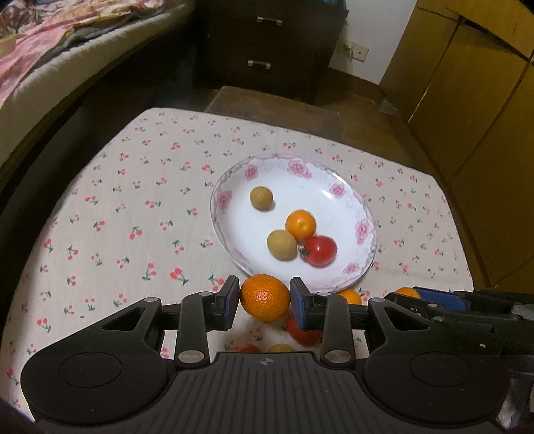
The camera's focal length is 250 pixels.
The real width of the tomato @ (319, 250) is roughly 34 mm.
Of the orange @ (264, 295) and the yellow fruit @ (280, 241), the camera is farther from the yellow fruit.
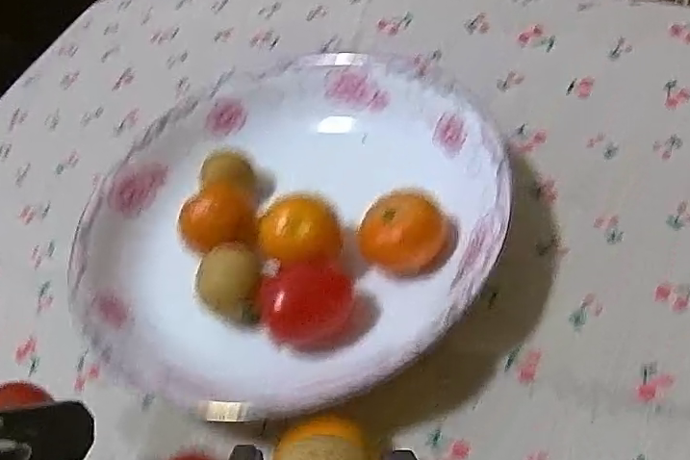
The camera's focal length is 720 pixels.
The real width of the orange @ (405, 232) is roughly 32 mm.
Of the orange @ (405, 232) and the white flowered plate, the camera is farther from the white flowered plate.
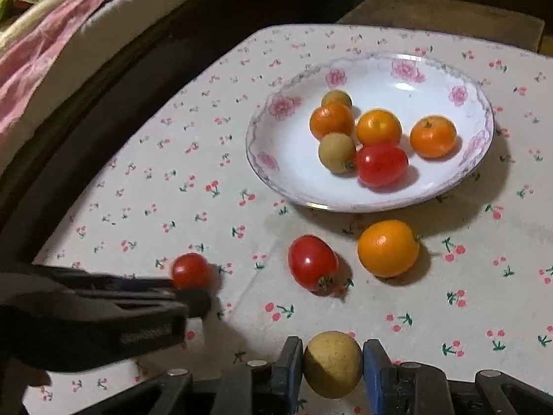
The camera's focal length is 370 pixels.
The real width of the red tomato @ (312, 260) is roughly 34 mm.
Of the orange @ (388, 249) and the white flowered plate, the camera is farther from the white flowered plate.
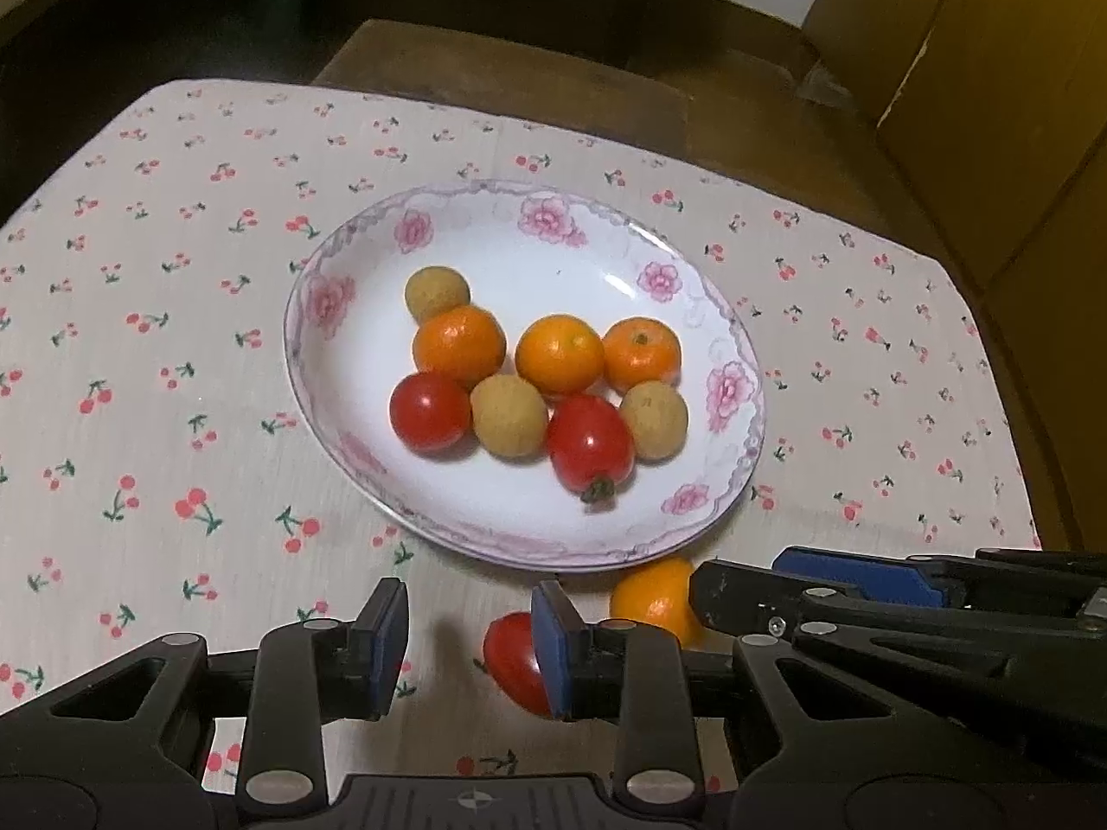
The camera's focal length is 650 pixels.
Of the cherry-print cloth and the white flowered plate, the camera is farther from the white flowered plate.
